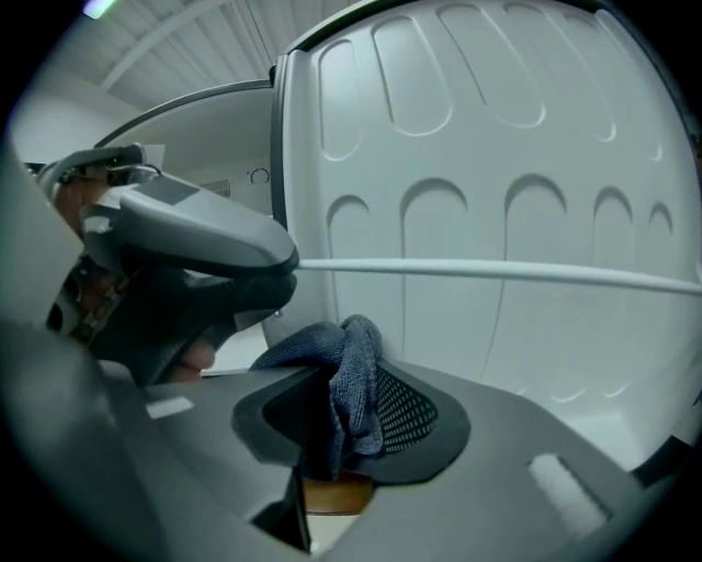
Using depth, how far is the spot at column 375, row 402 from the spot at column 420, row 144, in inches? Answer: It comes to 6 in.
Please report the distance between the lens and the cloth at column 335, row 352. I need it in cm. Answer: It's 9 cm away.
